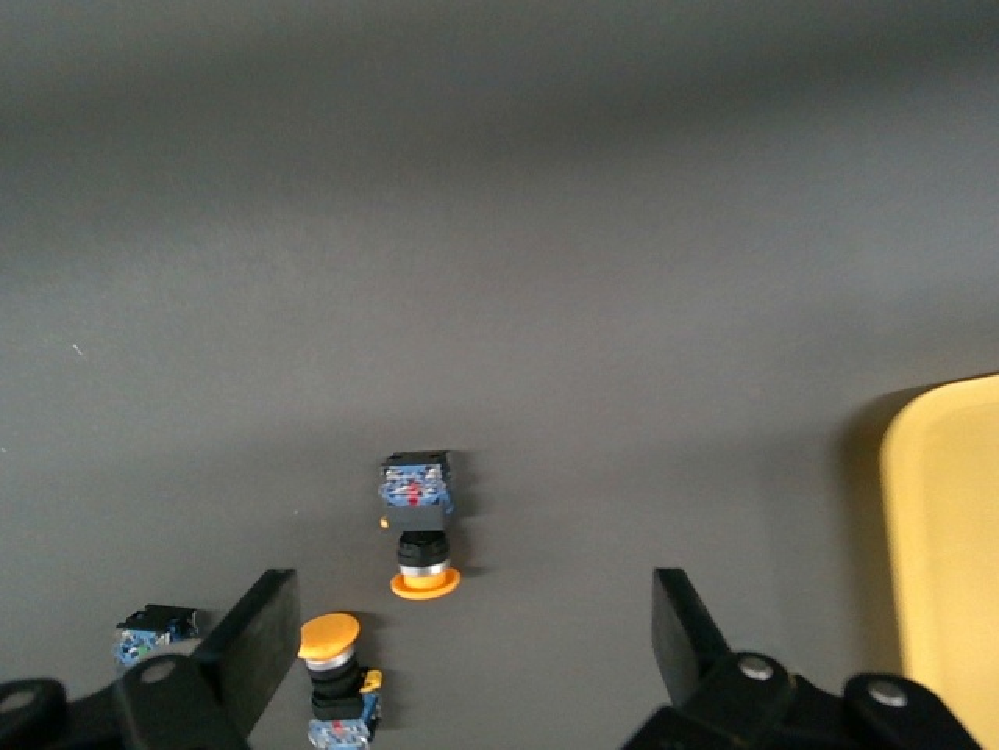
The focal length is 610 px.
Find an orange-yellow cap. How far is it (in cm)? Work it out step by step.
Position in the image: (331, 633)
Edges: (329, 614), (329, 660)
Apparent size = 660 - 614 = 46 px
Actual size: about 2.8 cm
Depth = focal length * actual size / apparent size = 610 * 2.8 / 46 = 37.1 cm
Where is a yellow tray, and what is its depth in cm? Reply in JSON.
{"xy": [942, 441], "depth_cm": 32.5}
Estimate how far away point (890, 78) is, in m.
0.30
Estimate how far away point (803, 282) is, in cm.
32.1
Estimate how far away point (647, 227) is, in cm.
32.3
